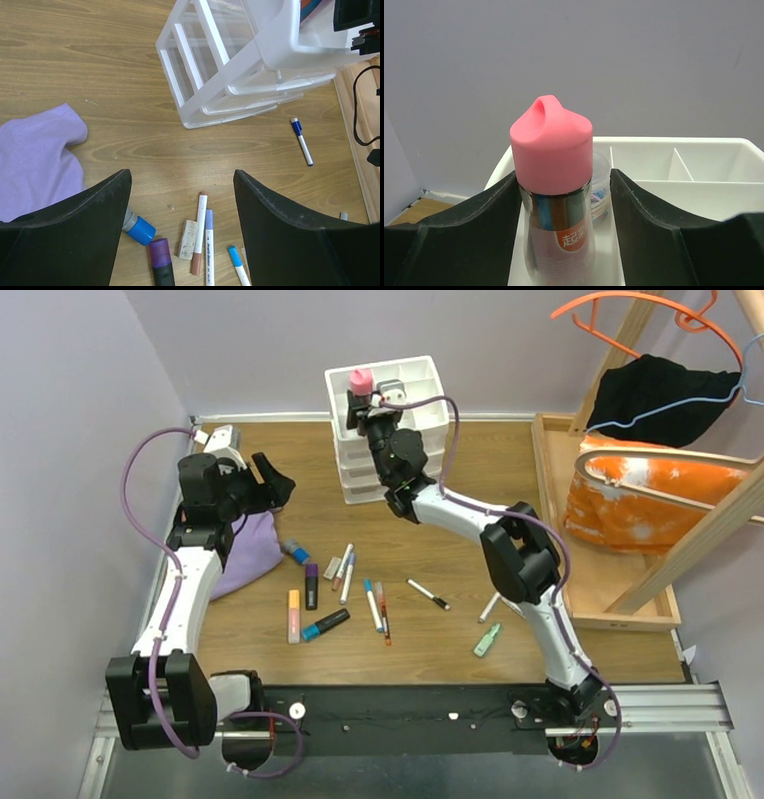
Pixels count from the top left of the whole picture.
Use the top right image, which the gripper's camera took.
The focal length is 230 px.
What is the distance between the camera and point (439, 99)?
18.06 inches

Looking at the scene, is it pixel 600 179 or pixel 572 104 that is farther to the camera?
pixel 572 104

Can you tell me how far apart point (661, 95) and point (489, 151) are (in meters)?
0.349

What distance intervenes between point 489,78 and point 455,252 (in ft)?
1.268

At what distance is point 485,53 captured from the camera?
0.384 m

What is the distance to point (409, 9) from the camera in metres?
0.384

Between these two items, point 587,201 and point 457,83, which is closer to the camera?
point 587,201

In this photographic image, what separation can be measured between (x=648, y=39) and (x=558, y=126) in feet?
0.863

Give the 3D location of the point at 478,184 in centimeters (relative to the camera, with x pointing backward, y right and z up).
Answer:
(-54.4, -22.7, -9.4)

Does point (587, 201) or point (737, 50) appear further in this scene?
point (737, 50)

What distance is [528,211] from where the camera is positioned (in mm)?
124

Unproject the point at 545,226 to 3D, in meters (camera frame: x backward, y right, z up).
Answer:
(-0.121, -0.016, -0.043)

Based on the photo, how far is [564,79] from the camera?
0.366 meters

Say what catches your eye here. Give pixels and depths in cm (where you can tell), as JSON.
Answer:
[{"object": "pink-capped bottle", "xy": [552, 148], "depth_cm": 10.2}, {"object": "small clear round box", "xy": [600, 179]}, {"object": "white organiser", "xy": [680, 143], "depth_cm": 20.9}]

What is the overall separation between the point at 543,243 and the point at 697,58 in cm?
29.7

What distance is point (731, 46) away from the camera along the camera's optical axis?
11.18 inches

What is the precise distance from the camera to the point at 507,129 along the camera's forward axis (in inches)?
17.49

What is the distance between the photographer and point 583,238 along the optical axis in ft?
0.433
